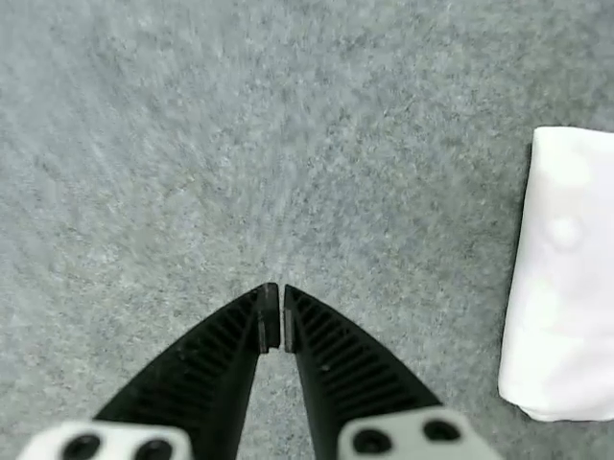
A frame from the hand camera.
- distance from pixel (232, 106) to pixel (255, 435) (inches): 7.1
- sensor-to-pixel (167, 82) distance (inches): 8.5
- estimated depth of pixel (255, 435) (inches): 9.8
